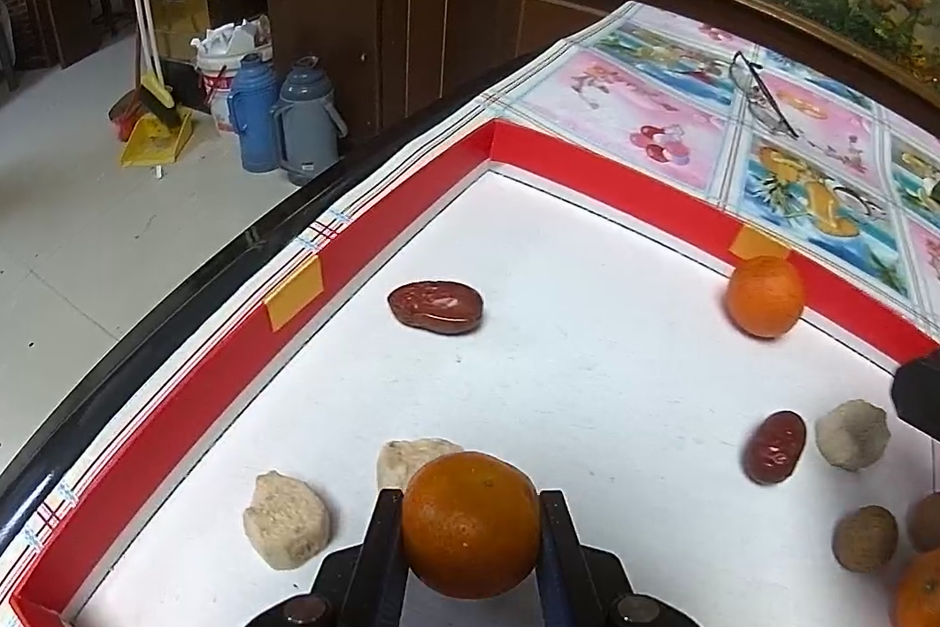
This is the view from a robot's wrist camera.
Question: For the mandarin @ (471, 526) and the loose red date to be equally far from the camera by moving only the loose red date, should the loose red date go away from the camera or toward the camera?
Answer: toward the camera

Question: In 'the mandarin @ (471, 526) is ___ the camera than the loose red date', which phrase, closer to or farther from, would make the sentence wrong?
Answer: farther from

